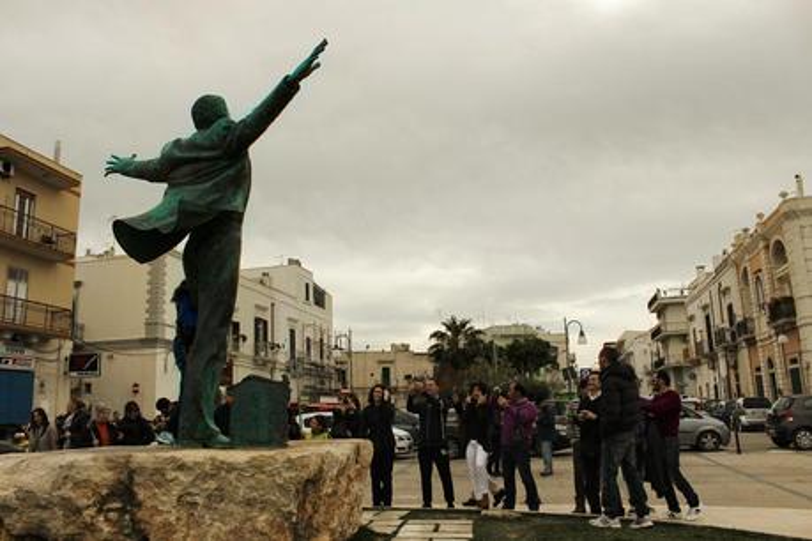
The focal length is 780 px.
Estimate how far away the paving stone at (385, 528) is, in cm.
756.6
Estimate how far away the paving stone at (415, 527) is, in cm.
765.8
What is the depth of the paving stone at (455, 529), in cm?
768.8
